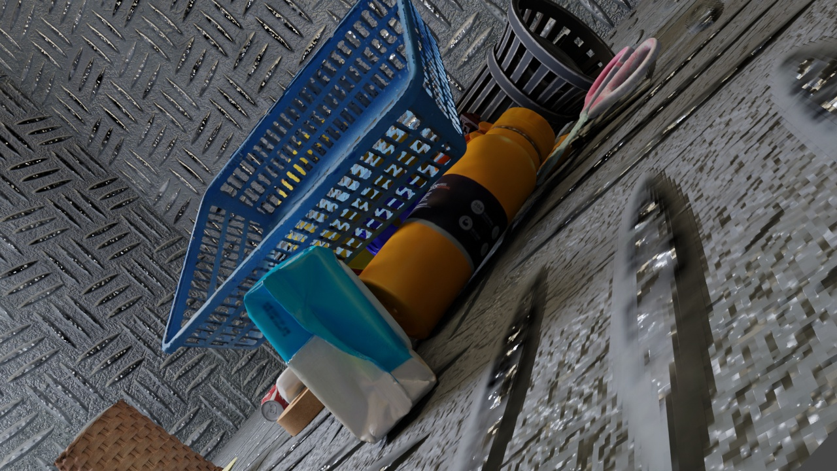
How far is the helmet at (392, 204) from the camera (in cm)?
78.9
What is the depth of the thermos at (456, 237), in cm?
53.5
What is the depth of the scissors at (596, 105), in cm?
56.4
